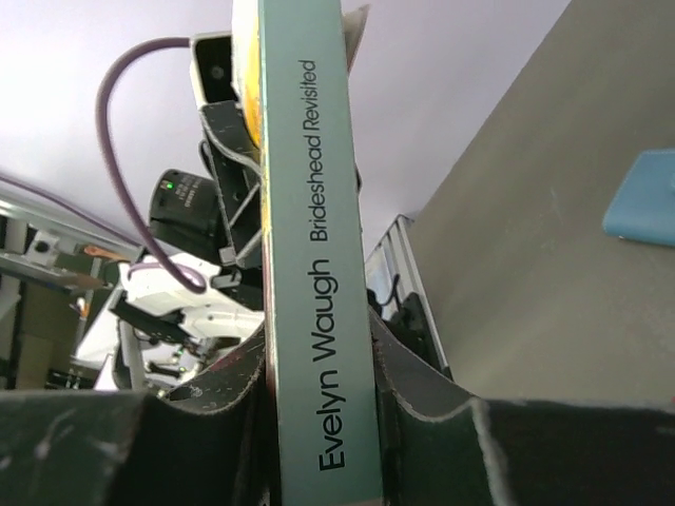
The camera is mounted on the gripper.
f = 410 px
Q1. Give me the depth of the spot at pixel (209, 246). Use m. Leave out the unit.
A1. 0.321

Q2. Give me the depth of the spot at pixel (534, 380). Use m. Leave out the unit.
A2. 0.378

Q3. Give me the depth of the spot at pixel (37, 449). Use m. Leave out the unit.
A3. 0.031

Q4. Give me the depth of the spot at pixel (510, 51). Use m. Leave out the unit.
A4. 0.617

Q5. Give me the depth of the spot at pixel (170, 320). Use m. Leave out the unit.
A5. 0.536

